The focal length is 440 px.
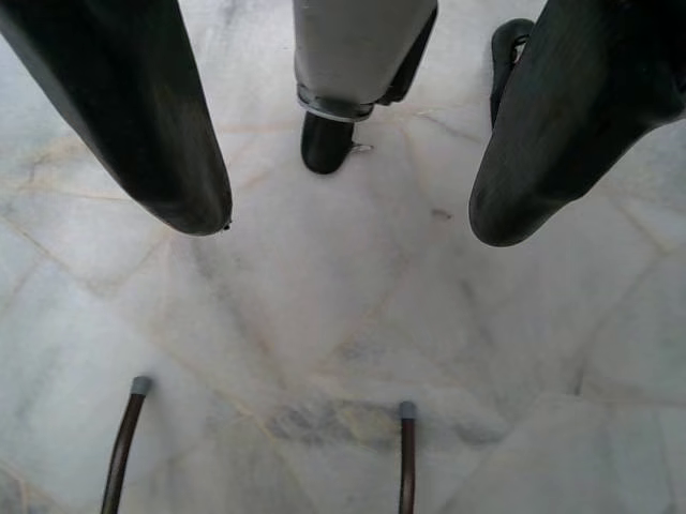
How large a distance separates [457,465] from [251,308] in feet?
1.320

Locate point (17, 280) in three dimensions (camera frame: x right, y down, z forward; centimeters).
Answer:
(-50.1, 4.3, 66.4)

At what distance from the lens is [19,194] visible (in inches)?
25.89

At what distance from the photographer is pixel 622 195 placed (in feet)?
2.180

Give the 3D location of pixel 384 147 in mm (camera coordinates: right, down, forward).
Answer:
(59, -154, 639)

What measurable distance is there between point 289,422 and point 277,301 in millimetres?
189

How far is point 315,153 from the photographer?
2.056 feet

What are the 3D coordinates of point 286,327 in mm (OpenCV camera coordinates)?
(-88, 116, 668)

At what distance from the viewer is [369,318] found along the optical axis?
0.667 metres

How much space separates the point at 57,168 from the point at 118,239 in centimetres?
14.0

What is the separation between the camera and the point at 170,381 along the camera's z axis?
66.6cm

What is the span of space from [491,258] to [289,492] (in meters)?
0.476

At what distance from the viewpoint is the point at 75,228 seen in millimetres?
657

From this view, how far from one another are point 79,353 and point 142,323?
10.7cm

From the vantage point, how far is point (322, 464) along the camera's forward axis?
67.1 centimetres

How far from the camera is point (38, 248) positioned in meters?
0.661

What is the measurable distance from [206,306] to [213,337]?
0.162 ft

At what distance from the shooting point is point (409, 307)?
66.8 centimetres
